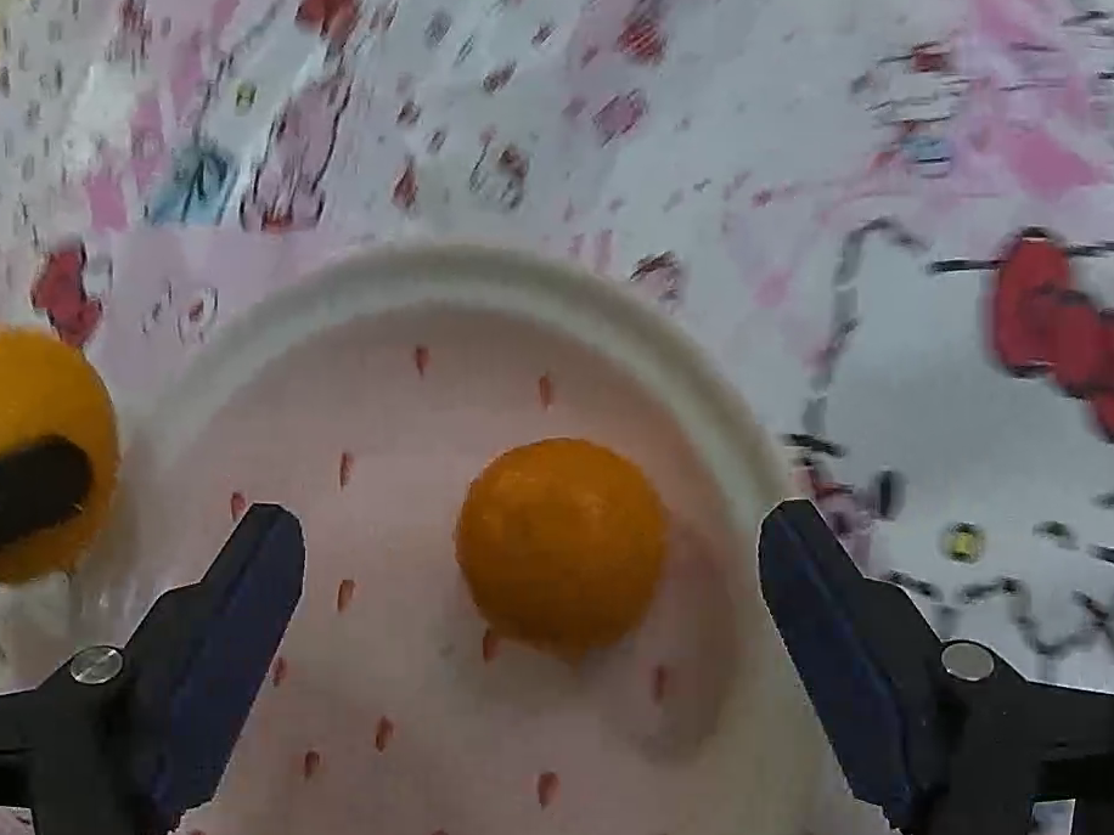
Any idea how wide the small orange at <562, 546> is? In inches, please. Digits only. 1.7
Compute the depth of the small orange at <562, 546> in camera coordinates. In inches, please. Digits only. 5.2
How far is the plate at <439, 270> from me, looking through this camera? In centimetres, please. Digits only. 18.4
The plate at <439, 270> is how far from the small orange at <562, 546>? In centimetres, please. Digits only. 8.0
